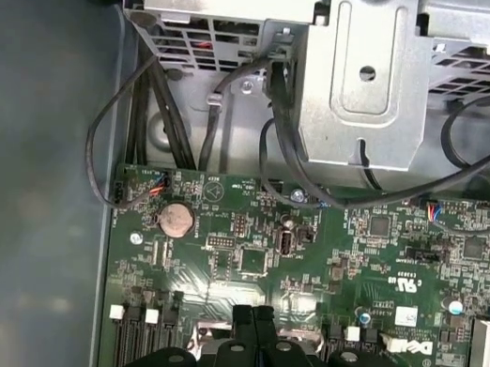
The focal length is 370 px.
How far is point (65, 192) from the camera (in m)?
0.166
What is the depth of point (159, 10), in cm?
14.5
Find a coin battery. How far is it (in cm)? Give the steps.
Location: (176, 218)
Edges: (163, 207), (187, 231)
Apparent size = √((187 − 163)² + (231 − 207)²) = 34 px
True size ≈ 2.0 cm
Depth = focal length × true size ÷ apparent size = 370 × 2.0 ÷ 34 = 21.8 cm
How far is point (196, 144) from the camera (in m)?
0.241
